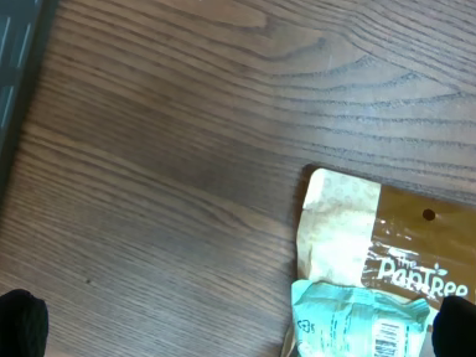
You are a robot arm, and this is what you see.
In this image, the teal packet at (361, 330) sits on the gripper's right.
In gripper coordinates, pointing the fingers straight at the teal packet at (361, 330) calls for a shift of 7.5 centimetres to the right and 11.6 centimetres down.
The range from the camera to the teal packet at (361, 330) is 23.7 centimetres.
